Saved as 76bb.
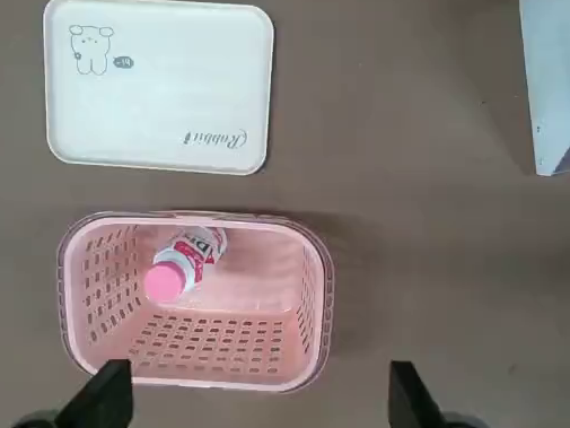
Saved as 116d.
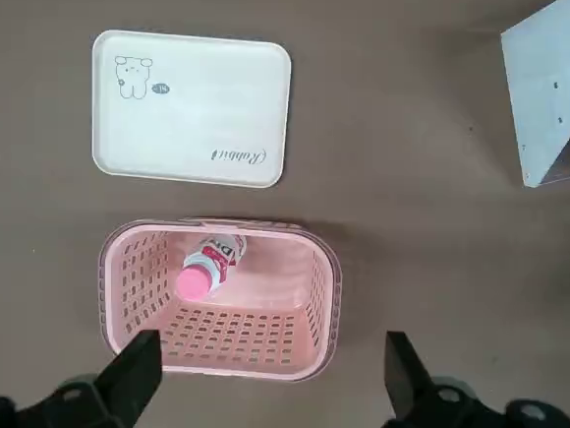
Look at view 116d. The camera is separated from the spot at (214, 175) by 62 cm.
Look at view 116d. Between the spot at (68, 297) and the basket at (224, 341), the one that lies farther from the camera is the spot at (68, 297).
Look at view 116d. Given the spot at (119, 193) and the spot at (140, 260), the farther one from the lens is the spot at (119, 193).
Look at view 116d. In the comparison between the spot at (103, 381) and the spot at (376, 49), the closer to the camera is the spot at (103, 381).
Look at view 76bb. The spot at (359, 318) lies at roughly 65 cm from the camera.
